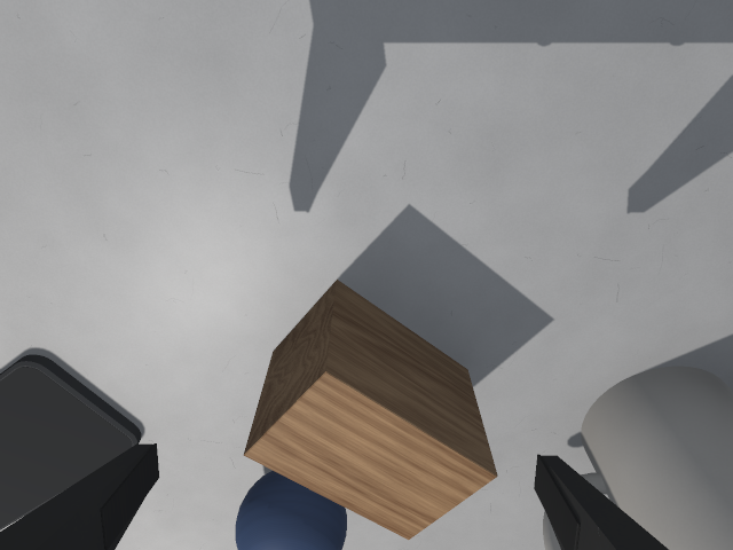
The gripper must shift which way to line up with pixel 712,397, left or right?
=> right
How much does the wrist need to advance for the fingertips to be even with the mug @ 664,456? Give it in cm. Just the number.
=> 6
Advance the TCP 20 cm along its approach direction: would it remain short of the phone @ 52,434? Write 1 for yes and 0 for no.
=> 0
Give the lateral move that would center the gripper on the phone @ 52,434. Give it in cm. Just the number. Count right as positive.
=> -16
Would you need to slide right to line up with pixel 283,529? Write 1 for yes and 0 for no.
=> 0
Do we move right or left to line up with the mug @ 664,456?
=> right
